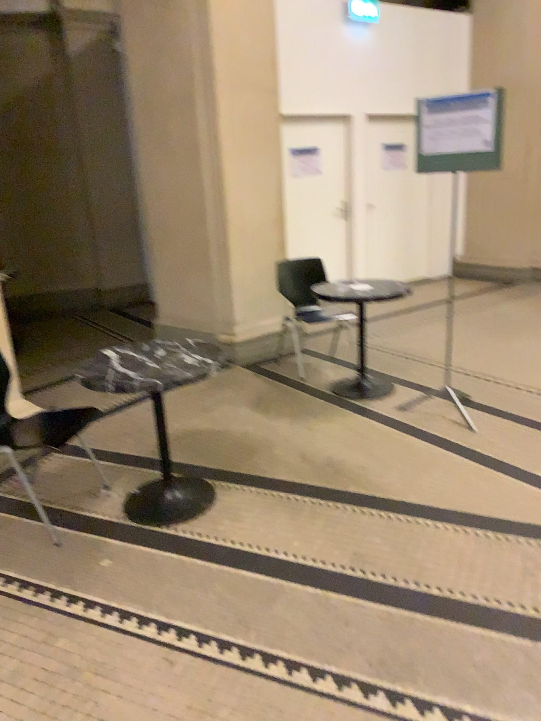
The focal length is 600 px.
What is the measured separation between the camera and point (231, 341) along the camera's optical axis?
492cm

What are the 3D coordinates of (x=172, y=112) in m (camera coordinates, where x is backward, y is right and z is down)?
(-4.48, -0.73, -1.79)

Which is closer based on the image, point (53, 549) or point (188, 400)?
point (53, 549)

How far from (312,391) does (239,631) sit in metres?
2.27

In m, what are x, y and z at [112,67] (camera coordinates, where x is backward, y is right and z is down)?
(-4.68, -1.22, -2.23)

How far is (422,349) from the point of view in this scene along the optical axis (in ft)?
16.2

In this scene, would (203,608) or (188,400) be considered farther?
(188,400)

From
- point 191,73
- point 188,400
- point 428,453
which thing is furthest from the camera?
point 191,73

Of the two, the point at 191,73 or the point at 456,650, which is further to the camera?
the point at 191,73

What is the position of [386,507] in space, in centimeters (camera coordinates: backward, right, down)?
(-271, 53, 70)

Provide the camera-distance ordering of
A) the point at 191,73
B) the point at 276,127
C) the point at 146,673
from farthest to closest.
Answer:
the point at 276,127 → the point at 191,73 → the point at 146,673

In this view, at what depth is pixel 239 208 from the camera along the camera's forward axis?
15.4 feet

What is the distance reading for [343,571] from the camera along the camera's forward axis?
2279 millimetres

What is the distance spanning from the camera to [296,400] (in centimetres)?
403

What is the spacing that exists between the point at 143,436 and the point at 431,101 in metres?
2.46

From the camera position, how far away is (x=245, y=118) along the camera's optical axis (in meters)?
4.53

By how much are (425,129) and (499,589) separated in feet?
7.71

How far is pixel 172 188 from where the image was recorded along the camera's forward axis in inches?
184

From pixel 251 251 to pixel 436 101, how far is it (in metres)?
2.00

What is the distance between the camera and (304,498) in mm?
2838

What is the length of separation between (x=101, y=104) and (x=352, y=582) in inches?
166

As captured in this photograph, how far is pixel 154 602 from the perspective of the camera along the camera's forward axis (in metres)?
2.19

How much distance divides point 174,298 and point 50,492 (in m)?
2.29
